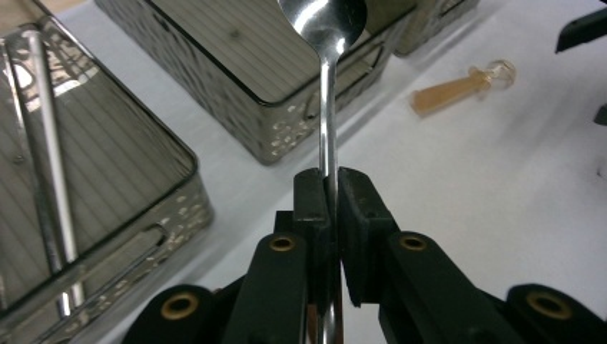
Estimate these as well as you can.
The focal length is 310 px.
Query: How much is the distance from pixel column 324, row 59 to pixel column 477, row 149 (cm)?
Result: About 22.8 centimeters apart.
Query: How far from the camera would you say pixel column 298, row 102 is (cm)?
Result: That's 18.9 centimeters.
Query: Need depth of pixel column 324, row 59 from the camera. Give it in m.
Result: 0.094 meters or so.
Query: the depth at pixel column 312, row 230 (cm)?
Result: Somewhere near 7.5 centimeters.
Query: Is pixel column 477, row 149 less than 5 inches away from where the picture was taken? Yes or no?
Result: No
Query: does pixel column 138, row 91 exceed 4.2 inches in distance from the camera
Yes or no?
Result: Yes
